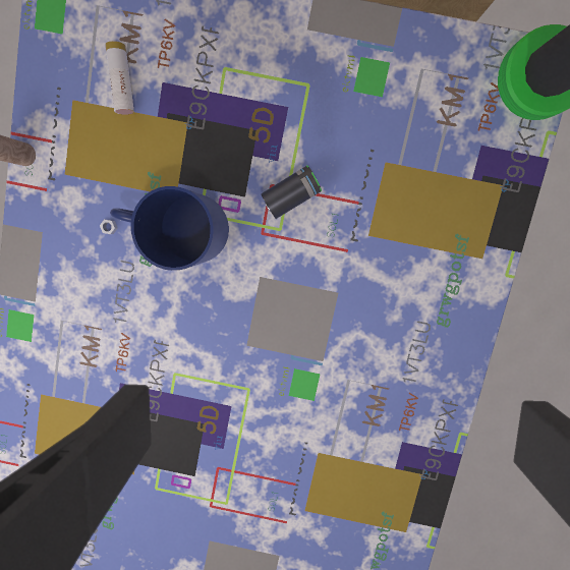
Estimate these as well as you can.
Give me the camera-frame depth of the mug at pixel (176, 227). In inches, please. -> 18.0 in.
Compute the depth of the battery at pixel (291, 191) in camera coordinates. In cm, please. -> 41.8 cm.
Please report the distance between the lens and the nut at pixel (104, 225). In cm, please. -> 46.1 cm.
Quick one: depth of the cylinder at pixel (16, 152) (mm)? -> 427 mm.
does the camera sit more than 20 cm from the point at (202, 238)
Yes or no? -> Yes.
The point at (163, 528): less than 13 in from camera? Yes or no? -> No.
